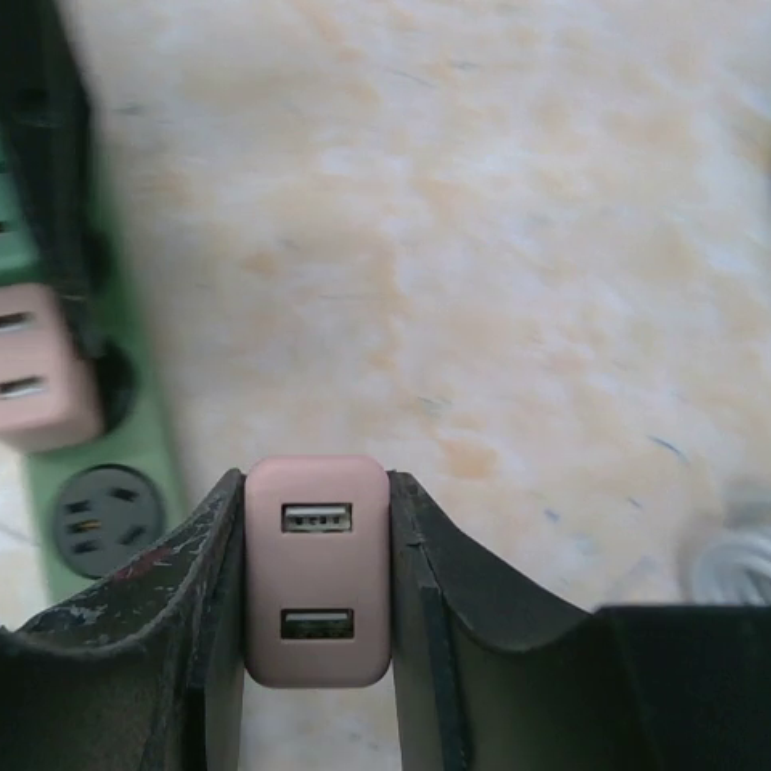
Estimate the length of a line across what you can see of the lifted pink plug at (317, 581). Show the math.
Actual size ≈ 3.9 cm
Edge pixels: (317, 456), (317, 688)
Size in the image = 688 - 456 = 232 px
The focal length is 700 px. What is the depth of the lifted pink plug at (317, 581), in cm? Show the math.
Depth = focal length * actual size / size in the image = 700 * 3.9 / 232 = 11.8 cm
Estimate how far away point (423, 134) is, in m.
0.295
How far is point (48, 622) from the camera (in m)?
0.073
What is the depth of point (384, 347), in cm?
27.4
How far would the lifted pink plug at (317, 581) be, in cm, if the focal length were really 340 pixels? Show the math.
Depth = focal length * actual size / size in the image = 340 * 3.9 / 232 = 5.7 cm
